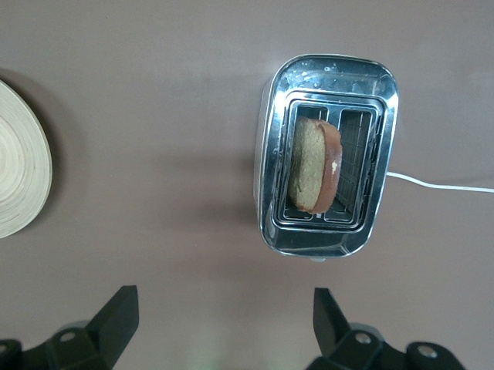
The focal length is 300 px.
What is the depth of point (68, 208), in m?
0.555
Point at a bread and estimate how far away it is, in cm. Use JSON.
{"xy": [316, 152], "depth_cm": 32.2}
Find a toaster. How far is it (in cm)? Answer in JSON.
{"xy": [347, 92], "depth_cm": 33.7}
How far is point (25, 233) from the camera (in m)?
0.566
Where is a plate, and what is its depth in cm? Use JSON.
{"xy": [26, 171], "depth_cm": 49.3}
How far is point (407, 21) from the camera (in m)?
0.487
